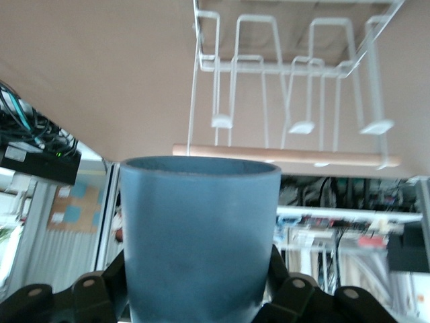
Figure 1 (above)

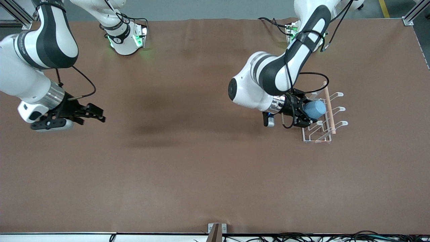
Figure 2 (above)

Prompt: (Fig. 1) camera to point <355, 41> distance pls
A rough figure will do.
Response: ~0.35 m

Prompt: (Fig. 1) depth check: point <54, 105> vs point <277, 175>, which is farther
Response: Point <54, 105>

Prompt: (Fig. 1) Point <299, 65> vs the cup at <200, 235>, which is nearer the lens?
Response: The cup at <200, 235>

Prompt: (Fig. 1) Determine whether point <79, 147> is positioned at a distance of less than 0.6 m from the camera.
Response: No

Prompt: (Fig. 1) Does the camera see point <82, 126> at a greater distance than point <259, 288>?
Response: Yes

